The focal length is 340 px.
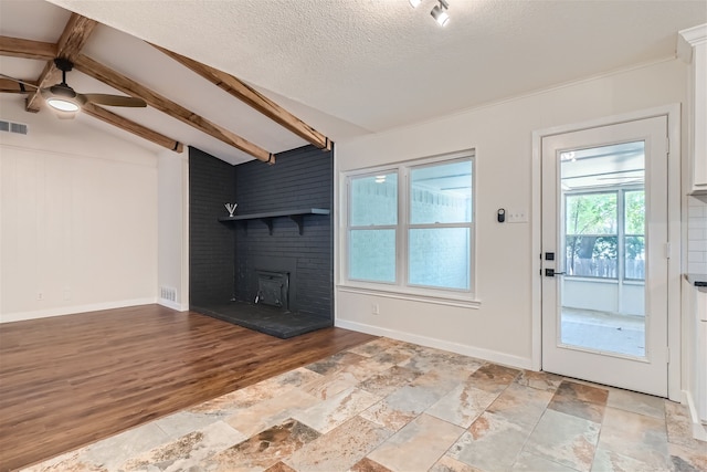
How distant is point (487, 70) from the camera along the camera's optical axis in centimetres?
286

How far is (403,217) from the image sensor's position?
423cm

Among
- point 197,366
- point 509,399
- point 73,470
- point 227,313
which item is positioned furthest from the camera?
point 227,313

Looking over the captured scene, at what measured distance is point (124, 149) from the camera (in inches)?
247

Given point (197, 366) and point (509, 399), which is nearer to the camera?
point (509, 399)

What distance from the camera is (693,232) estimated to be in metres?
2.47

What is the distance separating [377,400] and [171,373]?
1.97 metres

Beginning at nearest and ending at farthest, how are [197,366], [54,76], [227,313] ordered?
[197,366] → [54,76] → [227,313]

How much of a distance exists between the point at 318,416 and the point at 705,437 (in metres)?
2.37

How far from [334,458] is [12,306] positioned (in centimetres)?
602

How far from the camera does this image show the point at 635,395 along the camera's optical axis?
2.64 metres

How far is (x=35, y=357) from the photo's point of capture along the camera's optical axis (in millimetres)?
3623

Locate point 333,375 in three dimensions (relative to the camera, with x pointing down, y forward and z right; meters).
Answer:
(1.25, 3.07, -0.18)

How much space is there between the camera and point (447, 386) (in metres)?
2.82

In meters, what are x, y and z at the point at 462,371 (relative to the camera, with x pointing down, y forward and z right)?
(1.24, 3.12, 0.99)

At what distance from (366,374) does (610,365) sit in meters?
2.02

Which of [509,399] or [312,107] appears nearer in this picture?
[509,399]

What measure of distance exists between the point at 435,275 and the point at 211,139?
4.26m

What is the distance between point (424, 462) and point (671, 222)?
2495 mm

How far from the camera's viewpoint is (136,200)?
21.1 ft

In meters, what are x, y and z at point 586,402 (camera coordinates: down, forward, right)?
(1.24, 2.54, 1.73)

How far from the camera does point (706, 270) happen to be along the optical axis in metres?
2.43
